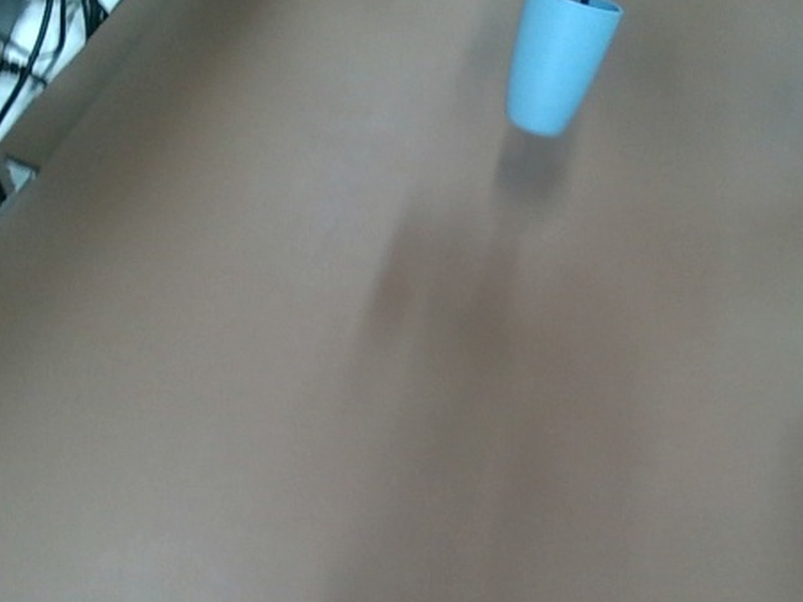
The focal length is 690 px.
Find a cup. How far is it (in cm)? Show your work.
Position in the image: (546, 103)
Opposite edges: (515, 49), (595, 73)
Size in the image = sqrt((595 - 515)^2 + (73 - 49)^2) = 84 px
Real size: about 7.3 cm
Depth = focal length * real size / size in the image = 690 * 7.3 / 84 = 60.0 cm
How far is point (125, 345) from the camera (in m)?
0.56
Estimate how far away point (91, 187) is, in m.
0.61
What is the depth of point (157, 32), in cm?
70.9
